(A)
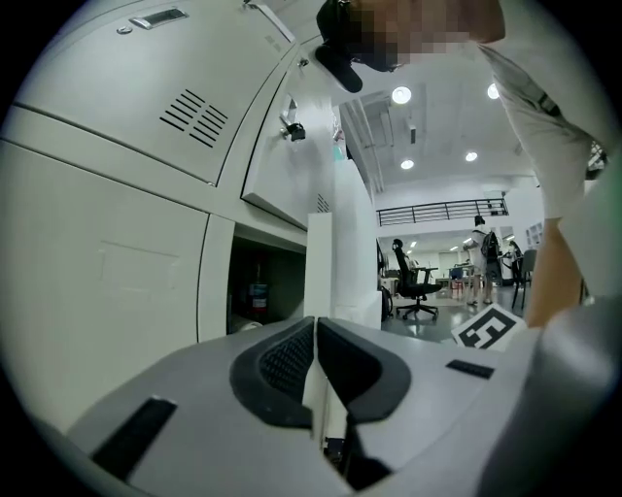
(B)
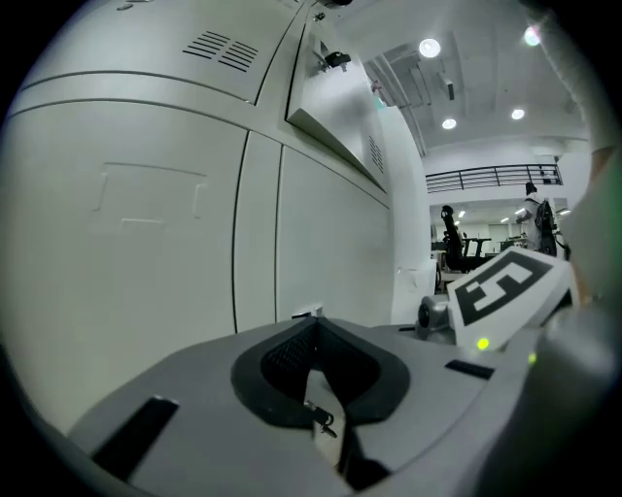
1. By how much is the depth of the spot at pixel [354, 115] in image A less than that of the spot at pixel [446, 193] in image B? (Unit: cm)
103.4 cm
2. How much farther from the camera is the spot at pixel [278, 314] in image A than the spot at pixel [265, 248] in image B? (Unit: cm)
34.5 cm
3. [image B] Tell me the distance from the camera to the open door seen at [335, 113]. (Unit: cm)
15.1 cm
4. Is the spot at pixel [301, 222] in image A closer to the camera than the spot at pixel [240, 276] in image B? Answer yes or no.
No
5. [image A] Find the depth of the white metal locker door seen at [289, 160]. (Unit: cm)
23.2 cm
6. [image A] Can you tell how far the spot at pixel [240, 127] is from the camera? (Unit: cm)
15.2 cm
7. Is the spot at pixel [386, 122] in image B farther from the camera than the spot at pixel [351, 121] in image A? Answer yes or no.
No
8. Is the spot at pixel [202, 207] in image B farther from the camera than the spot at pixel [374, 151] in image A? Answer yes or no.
No
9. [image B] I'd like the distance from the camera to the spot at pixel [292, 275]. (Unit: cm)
12.2 cm
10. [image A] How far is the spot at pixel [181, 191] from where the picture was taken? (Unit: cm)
10.1 cm
